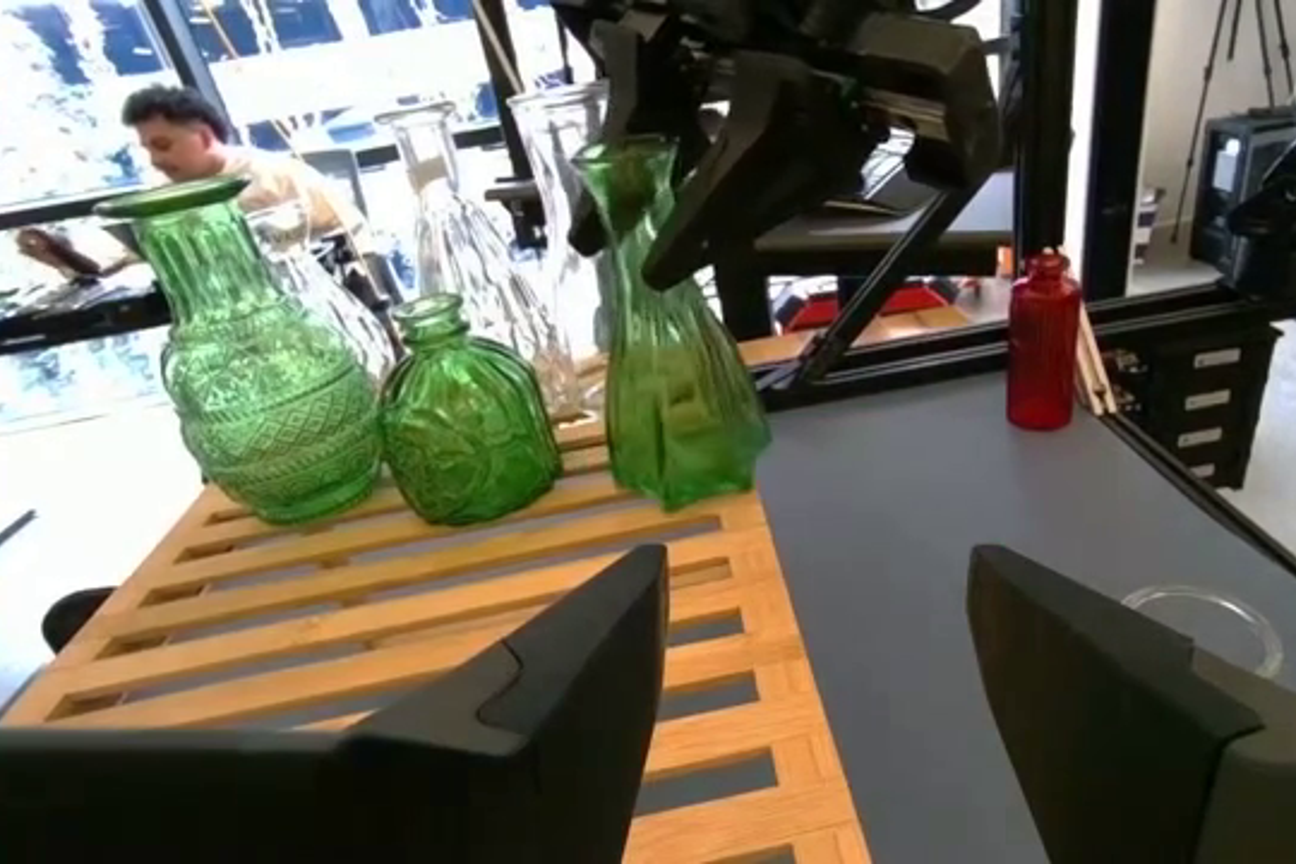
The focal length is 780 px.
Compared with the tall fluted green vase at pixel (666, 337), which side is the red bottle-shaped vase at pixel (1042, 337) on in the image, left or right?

right

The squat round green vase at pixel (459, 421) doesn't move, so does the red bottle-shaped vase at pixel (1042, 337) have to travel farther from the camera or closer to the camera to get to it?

closer

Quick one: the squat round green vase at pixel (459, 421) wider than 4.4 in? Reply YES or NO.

NO

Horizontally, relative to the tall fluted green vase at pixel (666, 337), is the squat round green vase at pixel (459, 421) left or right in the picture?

left

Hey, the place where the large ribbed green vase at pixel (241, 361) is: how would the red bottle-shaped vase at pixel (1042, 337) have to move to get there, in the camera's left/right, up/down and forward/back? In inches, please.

left 16 in, down 2 in and back 12 in

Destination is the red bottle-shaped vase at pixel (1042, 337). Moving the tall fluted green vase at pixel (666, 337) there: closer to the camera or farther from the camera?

farther

